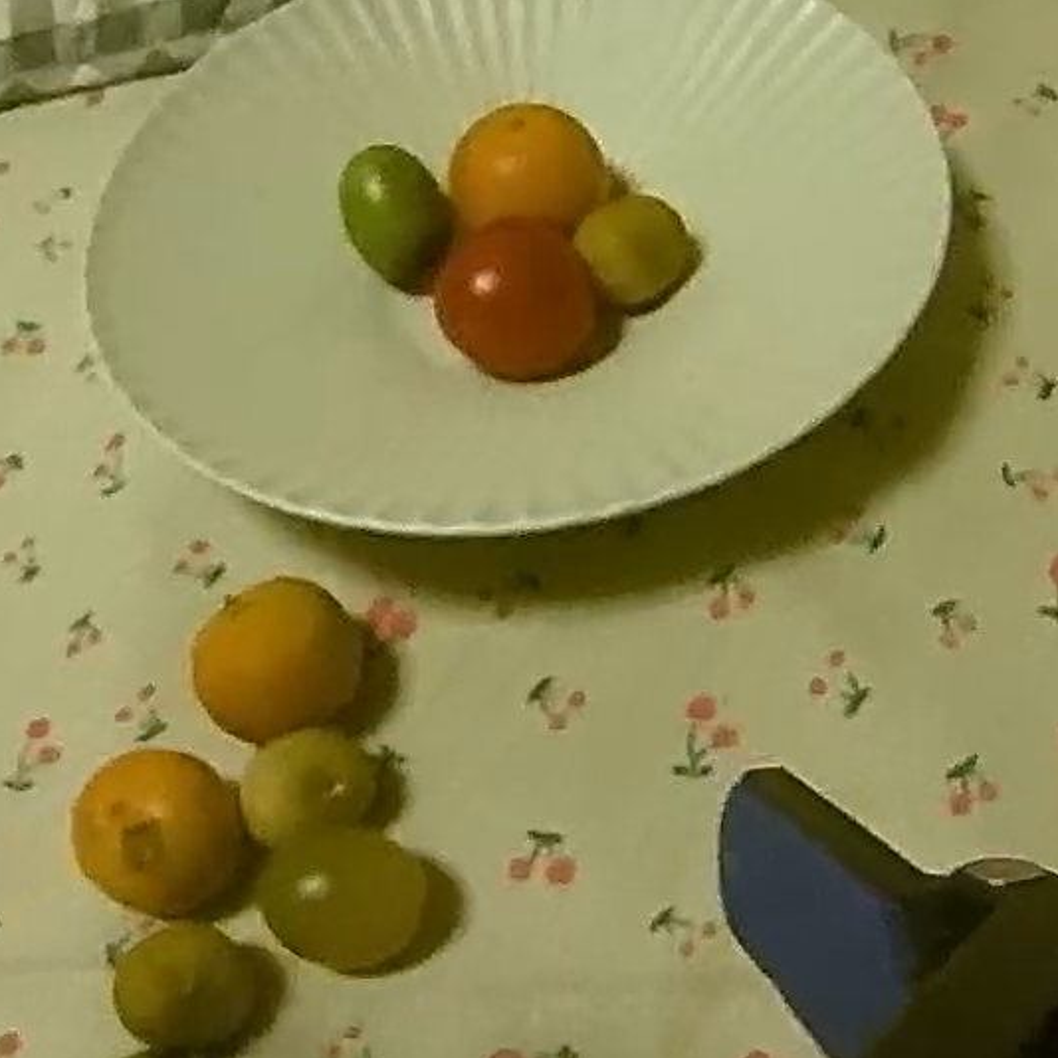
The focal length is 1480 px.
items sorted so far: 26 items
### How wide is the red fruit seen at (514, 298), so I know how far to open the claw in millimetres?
36 millimeters.

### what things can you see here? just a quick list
a plate, some round fruits, a patterned tablecloth, part of a gripper

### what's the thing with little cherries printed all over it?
it's a tablecloth with a cherry pattern.

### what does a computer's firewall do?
blocks unwanted network traffic

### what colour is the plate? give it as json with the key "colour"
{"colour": "white"}

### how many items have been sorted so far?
26 items have been sorted so far.

